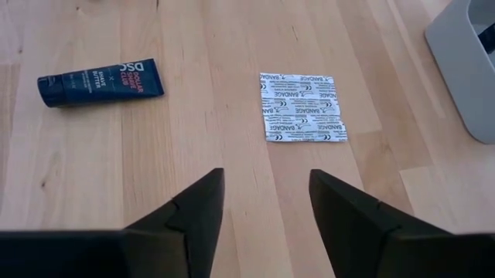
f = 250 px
the small dark tube at (124, 81) how wide
(A) 2 centimeters
(B) 3 centimeters
-> B
For the white printed bandage packet strip at (302, 108), is its width over 6 centimeters?
(A) Yes
(B) No
-> A
From this vantage point, how far off is the small dark tube at (124, 81)?
(A) 16 centimeters
(B) 25 centimeters
(C) 6 centimeters
(D) 10 centimeters
-> B
